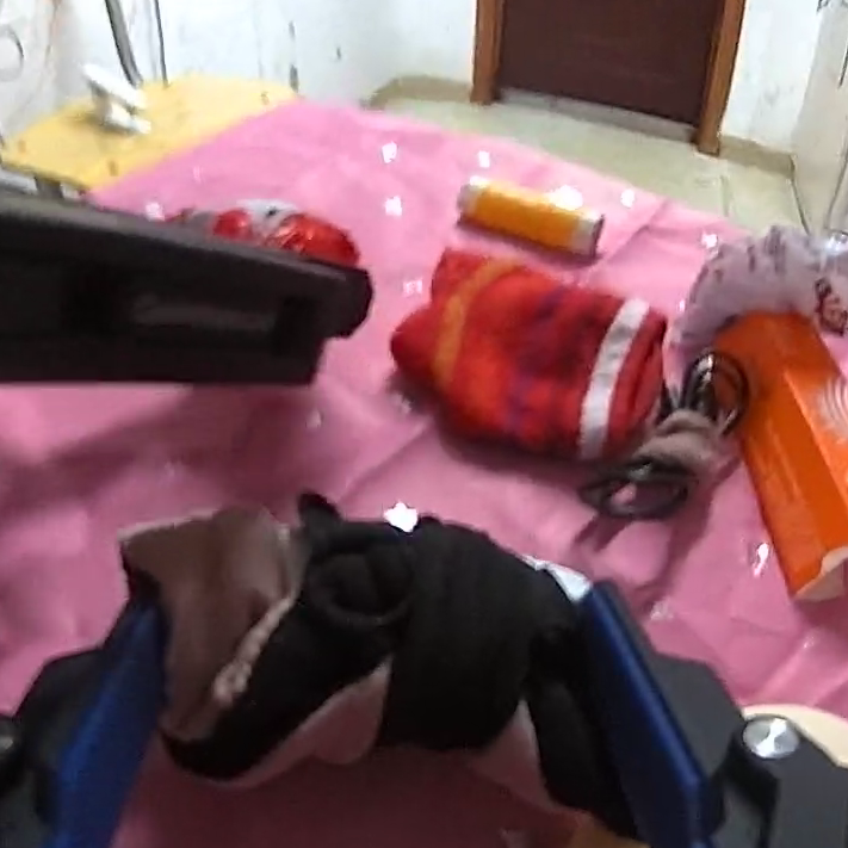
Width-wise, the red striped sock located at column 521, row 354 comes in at 0.077 m.
